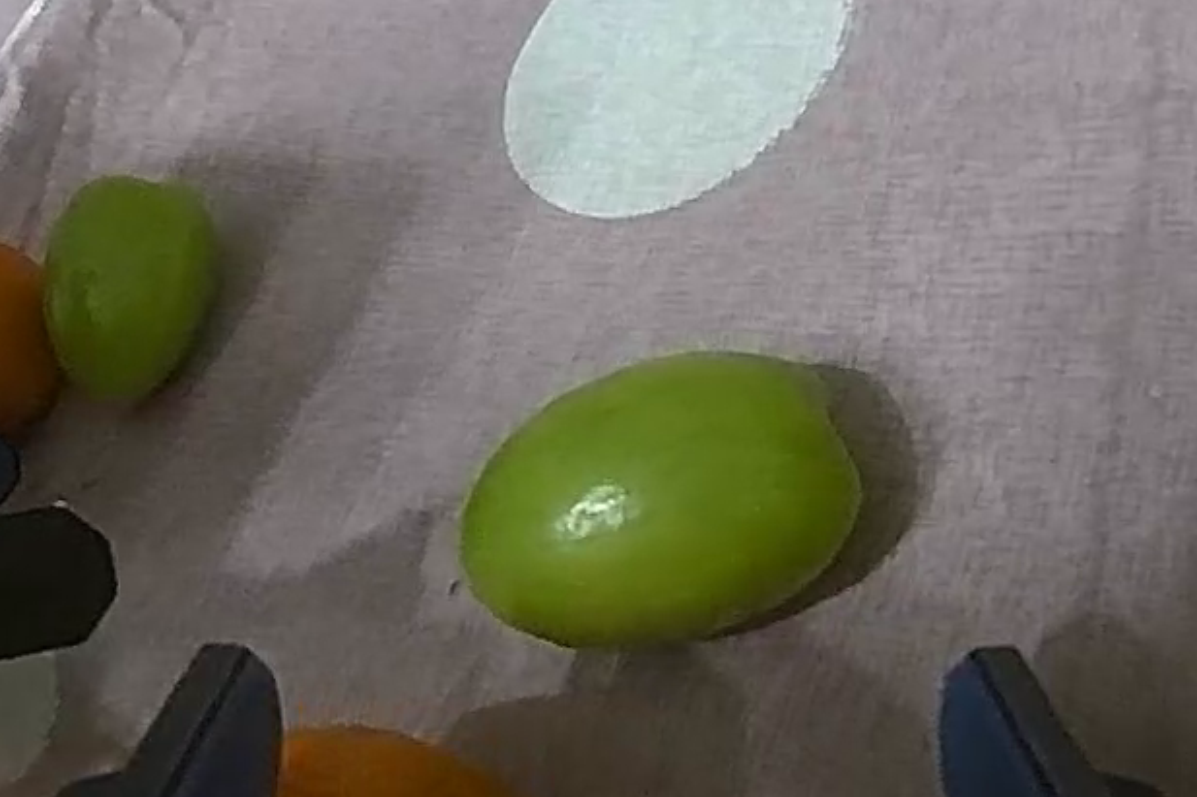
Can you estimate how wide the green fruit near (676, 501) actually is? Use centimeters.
3.4 centimeters
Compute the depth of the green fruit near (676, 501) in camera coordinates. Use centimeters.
13.6 centimeters
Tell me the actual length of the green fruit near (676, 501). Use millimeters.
50 millimeters
